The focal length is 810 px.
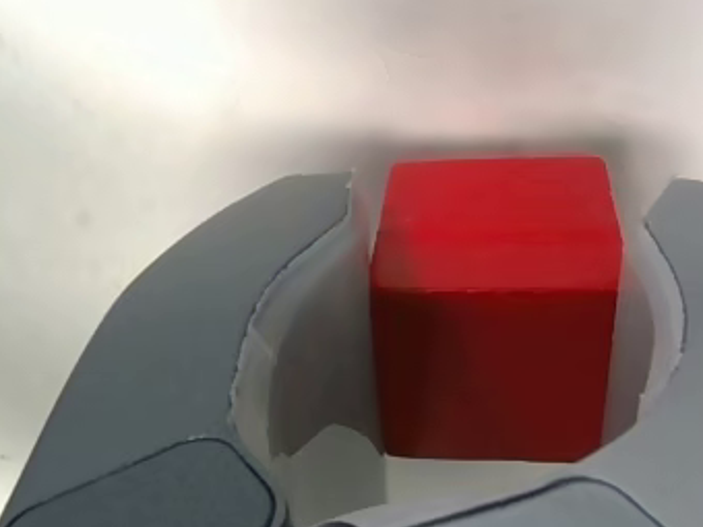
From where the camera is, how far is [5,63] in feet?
0.590

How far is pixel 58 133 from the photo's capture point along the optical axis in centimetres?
18.9

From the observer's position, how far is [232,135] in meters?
0.185

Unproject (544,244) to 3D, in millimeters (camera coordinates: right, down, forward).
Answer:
(31, -3, 131)

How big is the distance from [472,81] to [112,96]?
0.264 ft

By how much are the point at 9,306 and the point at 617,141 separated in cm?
16.4

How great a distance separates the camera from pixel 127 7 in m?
0.170

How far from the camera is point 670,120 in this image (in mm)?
174

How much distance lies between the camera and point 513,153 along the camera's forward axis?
0.595 ft

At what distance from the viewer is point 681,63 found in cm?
16.6

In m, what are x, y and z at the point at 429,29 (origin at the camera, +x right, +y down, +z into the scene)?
(0.016, -0.049, 0.167)

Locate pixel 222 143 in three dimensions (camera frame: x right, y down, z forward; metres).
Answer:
(-0.030, -0.028, 0.187)

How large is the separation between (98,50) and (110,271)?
6.1 centimetres

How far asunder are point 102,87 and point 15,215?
4.6cm

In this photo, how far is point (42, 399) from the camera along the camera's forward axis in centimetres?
24.3

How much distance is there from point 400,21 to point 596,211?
5.9 cm

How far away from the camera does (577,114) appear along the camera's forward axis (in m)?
0.175

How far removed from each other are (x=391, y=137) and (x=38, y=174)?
0.087m
